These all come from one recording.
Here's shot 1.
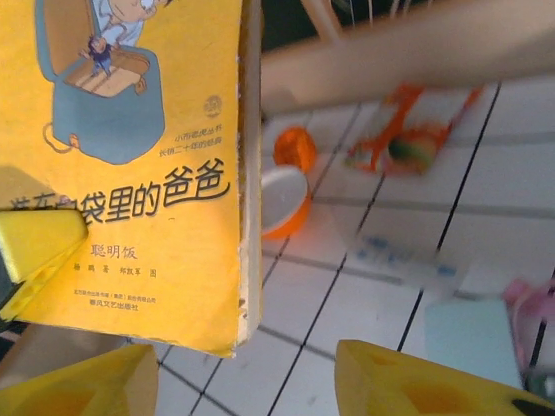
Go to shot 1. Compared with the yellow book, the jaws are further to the right in the image.
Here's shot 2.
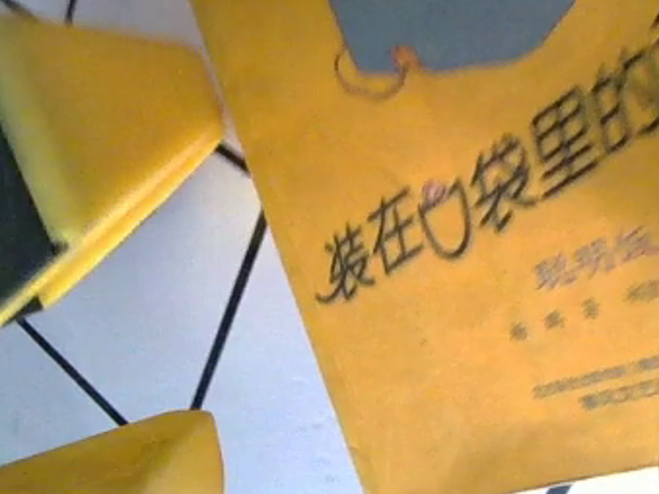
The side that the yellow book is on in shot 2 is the right.
